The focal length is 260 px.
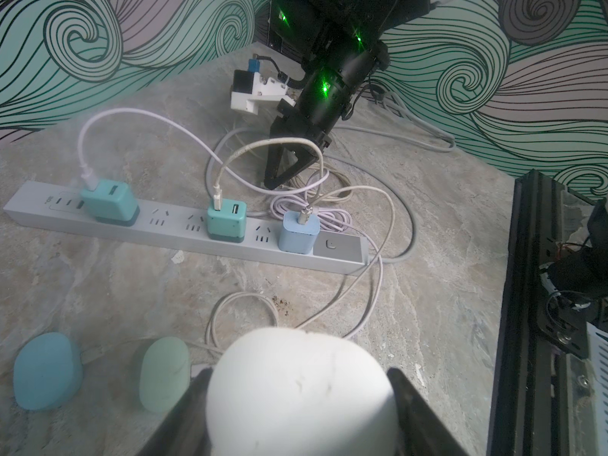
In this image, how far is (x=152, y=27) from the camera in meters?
0.475

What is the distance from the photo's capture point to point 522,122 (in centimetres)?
56.1

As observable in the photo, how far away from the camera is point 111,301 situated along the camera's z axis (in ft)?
0.897

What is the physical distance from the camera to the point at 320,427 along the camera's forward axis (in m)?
0.072

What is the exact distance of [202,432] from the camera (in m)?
0.073

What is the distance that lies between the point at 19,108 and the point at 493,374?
2.429 ft

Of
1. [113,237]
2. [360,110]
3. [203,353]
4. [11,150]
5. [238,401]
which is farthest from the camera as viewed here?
[360,110]

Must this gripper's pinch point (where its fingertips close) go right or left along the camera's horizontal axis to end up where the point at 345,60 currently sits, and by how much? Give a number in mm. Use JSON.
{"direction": "right", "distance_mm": 49}

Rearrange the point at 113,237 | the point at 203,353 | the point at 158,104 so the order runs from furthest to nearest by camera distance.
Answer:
1. the point at 158,104
2. the point at 113,237
3. the point at 203,353

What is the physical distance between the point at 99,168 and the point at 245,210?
25.4 cm

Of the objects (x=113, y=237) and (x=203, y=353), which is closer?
(x=203, y=353)

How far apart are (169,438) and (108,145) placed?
462 millimetres

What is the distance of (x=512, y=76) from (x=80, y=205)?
769 mm

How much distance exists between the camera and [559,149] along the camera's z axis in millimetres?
550

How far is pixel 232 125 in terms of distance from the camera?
1.566 feet

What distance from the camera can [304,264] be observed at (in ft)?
1.099

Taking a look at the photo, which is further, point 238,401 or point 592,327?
point 592,327

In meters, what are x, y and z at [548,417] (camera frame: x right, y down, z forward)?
(0.283, 0.205, 0.300)

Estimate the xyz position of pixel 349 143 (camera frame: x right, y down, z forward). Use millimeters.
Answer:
(89, -158, 516)

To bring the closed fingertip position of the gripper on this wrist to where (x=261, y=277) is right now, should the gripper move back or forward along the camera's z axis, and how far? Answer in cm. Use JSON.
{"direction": "forward", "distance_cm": 22.9}

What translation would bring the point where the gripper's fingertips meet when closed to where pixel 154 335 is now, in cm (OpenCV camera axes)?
(-15.5, 5.4, 17.0)

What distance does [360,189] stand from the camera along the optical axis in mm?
451

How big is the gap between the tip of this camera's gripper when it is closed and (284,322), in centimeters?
21.2

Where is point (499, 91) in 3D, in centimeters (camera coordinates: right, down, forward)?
(41.0, -26.8, 55.4)

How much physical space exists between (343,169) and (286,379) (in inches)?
16.75

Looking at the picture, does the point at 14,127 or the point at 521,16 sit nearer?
the point at 14,127

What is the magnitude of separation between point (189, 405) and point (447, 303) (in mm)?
372
